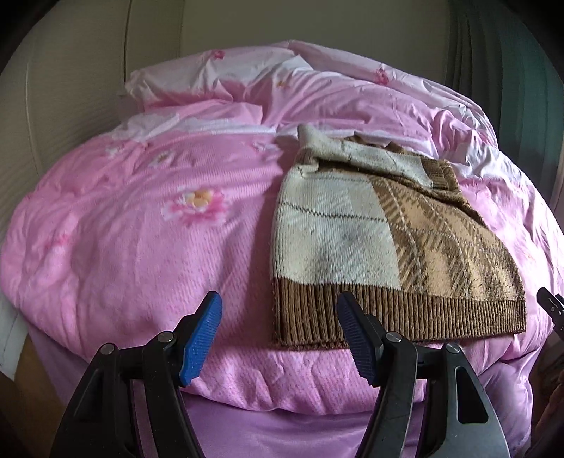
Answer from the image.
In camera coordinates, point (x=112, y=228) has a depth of 18.9 centimeters.
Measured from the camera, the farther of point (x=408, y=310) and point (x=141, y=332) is point (x=408, y=310).
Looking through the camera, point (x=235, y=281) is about 16.5 centimeters away.
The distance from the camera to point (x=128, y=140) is 40.6 centimeters.
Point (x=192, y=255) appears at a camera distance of 17.6 centimeters.
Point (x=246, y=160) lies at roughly 30.8 centimeters from the camera.
